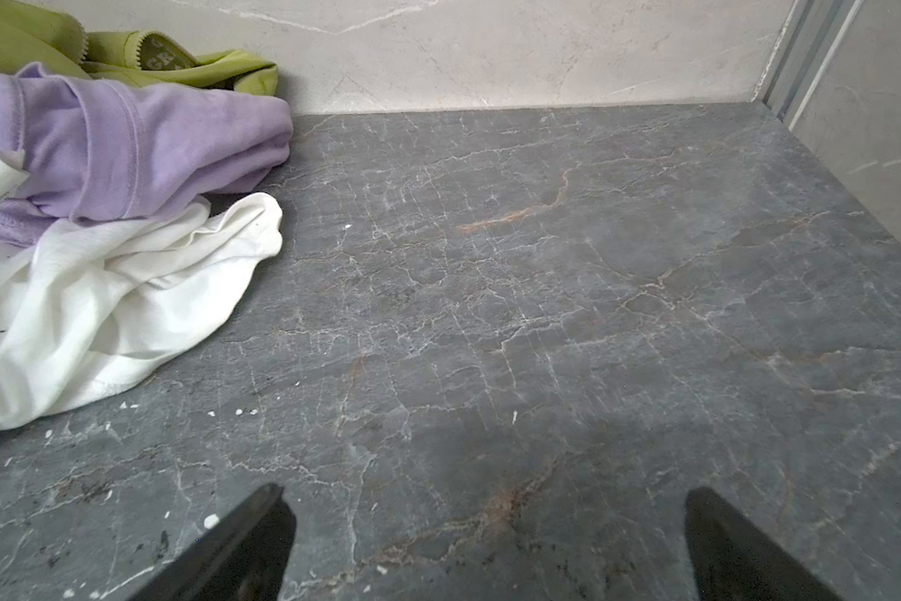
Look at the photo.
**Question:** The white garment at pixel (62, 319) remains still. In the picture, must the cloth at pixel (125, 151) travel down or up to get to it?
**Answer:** Down

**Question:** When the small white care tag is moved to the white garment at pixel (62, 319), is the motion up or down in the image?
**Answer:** Down

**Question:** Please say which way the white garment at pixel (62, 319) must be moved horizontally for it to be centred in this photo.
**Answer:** Right

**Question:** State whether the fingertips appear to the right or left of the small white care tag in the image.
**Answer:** Right

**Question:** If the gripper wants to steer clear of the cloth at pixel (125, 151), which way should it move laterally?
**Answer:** Right

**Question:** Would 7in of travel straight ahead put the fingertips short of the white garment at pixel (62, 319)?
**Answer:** No

